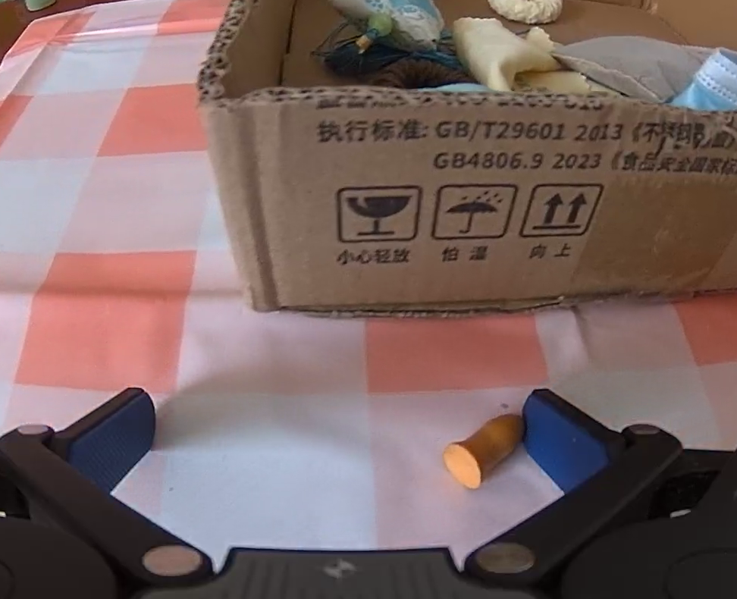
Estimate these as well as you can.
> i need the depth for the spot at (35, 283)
~17.5 cm
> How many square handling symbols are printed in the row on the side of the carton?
Three symbols
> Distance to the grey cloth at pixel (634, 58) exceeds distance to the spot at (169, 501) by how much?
~6.6 cm
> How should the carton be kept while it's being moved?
Upright, dry and handled gently
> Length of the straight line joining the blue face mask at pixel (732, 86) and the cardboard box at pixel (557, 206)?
~9.5 cm
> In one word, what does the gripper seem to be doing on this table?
Tidying
